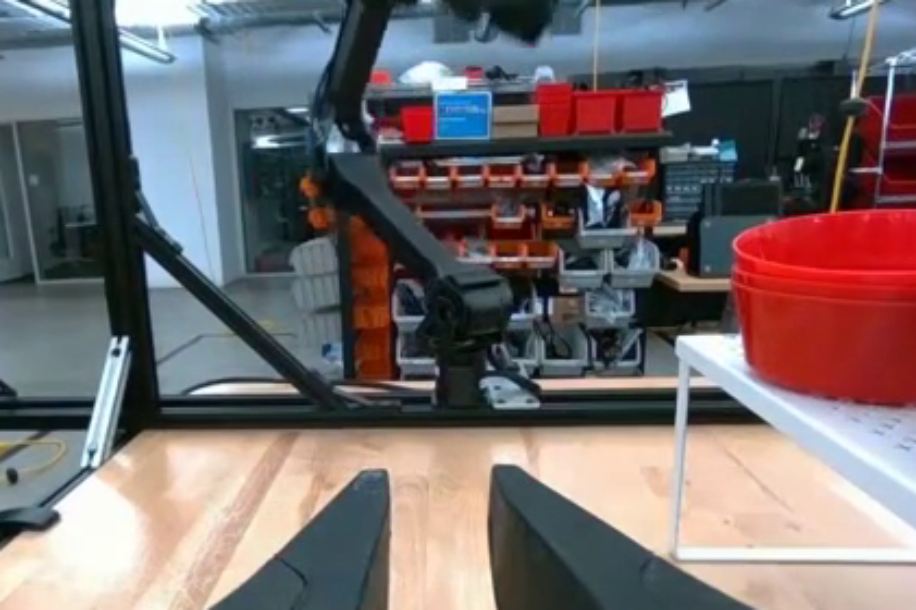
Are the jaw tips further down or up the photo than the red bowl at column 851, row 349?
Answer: down
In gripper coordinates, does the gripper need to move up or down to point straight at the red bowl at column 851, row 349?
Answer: down
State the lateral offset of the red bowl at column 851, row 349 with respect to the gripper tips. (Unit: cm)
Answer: right: 19.5 cm
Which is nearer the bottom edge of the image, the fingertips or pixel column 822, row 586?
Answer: pixel column 822, row 586
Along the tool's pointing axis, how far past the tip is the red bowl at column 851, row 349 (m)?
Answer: roughly 0.183 m
